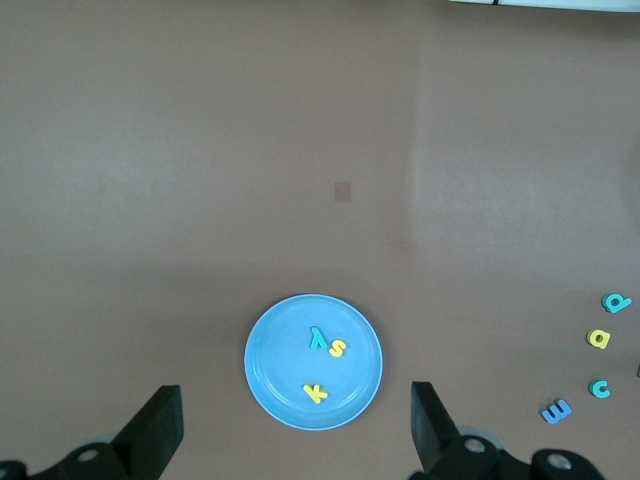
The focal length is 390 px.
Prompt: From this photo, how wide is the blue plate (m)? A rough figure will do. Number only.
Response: 0.20

